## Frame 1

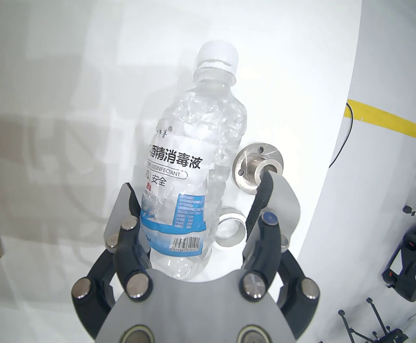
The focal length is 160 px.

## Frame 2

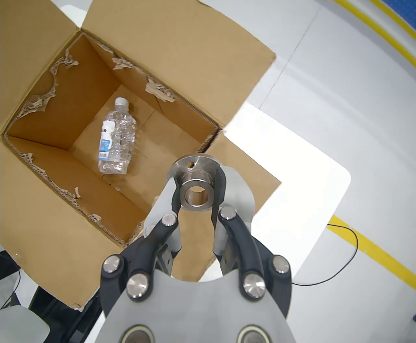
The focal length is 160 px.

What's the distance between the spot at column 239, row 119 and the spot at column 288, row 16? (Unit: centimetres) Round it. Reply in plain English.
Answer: I'd say 137 cm.
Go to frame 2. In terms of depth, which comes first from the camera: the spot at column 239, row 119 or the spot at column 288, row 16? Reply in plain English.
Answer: The spot at column 239, row 119 is closer to the camera.
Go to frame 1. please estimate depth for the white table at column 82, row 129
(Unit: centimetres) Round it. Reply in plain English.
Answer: Roughly 14 cm from the viewpoint.
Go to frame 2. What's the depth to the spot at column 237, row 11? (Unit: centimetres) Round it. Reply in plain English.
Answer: It's roughly 107 cm from the lens.
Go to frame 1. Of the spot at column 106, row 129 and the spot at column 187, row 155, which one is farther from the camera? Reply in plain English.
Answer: It's the spot at column 106, row 129.
